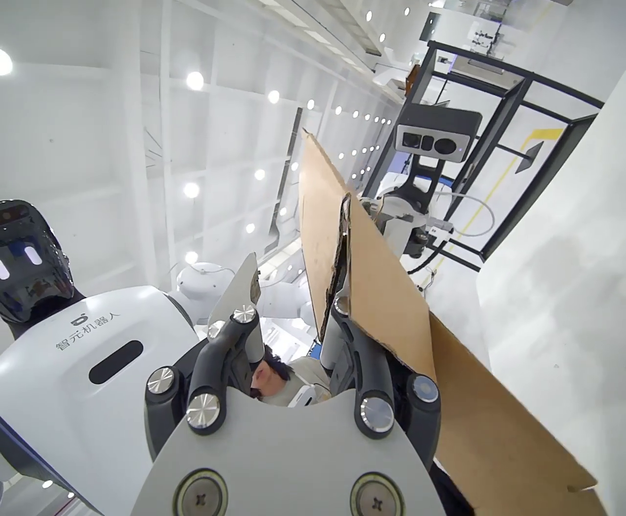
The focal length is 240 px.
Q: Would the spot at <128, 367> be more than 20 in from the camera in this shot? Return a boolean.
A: False
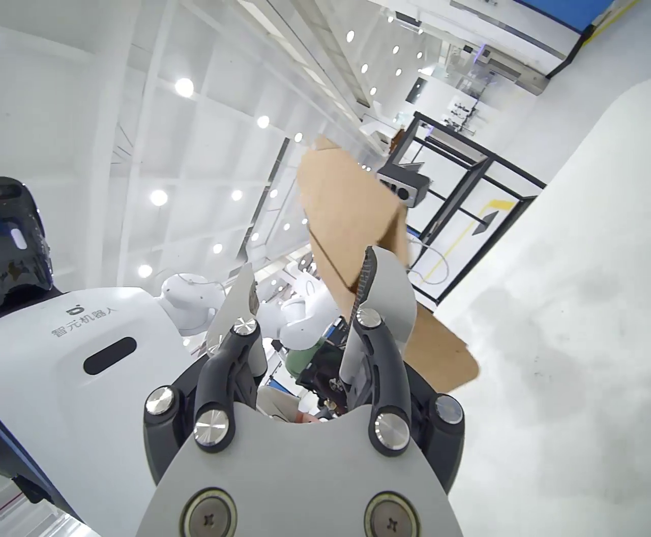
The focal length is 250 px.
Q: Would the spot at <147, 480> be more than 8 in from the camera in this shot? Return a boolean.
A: True
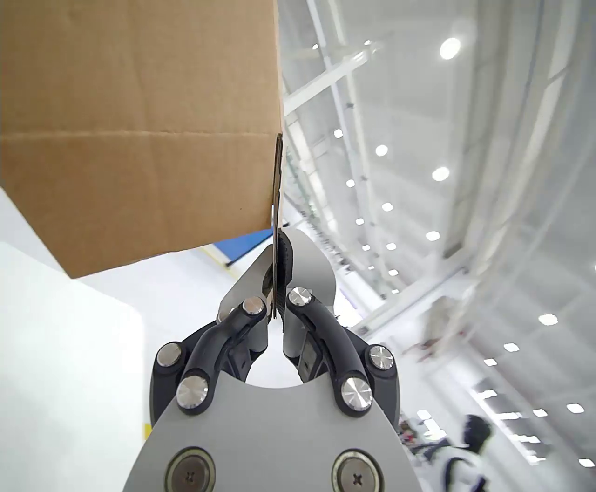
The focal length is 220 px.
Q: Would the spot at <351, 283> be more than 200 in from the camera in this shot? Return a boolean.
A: True
